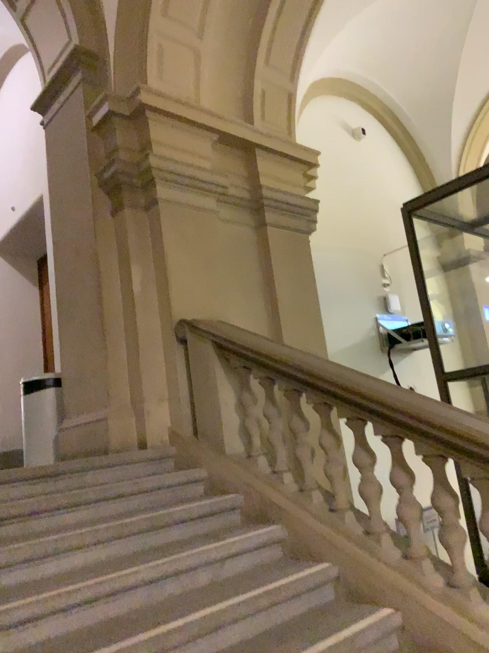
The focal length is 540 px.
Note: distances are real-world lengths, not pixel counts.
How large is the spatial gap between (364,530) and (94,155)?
125 inches

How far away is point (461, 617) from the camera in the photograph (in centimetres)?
214

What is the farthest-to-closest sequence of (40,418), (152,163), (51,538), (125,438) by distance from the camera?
1. (40,418)
2. (152,163)
3. (125,438)
4. (51,538)

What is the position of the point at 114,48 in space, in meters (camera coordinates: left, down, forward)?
(0.99, -2.07, 4.15)

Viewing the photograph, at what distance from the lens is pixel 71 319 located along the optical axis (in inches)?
163

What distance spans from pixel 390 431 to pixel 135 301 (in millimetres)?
2027

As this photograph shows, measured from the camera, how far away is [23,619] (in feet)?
6.35

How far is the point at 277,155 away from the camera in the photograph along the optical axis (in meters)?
4.77

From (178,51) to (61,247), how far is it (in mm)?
1817

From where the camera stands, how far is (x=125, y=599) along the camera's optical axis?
2.13 meters

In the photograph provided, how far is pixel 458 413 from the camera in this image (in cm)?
230

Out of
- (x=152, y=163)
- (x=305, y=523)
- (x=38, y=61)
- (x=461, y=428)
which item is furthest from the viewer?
(x=38, y=61)

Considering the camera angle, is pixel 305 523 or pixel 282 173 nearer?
pixel 305 523

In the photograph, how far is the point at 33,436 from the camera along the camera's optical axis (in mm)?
4309

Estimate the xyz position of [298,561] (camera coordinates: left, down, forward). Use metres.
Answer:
(-0.27, 1.20, 2.70)

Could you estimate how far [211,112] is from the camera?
14.4ft

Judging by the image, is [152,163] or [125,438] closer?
[125,438]

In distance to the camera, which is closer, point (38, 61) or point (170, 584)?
point (170, 584)

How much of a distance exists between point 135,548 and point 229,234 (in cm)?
261

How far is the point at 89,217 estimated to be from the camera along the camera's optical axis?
13.3ft

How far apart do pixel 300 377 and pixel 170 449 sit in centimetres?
124

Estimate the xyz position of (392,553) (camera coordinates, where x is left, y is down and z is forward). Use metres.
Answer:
(-0.68, 1.07, 2.48)

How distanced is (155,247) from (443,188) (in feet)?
8.13
